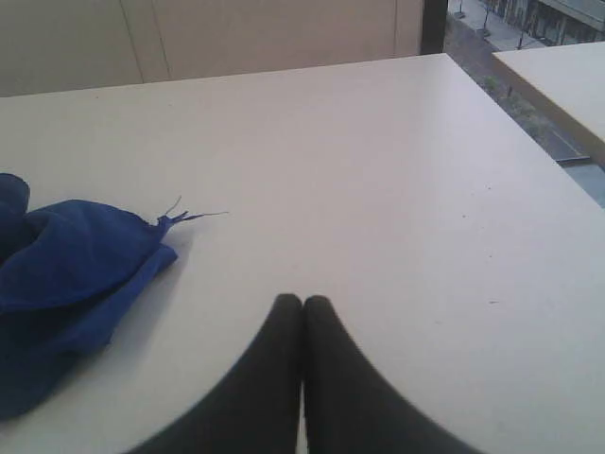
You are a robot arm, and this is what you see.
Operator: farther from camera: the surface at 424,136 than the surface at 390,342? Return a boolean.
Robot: True
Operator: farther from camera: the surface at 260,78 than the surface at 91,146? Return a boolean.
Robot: True
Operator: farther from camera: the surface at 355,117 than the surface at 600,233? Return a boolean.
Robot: True
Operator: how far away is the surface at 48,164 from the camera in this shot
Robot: ~0.508 m
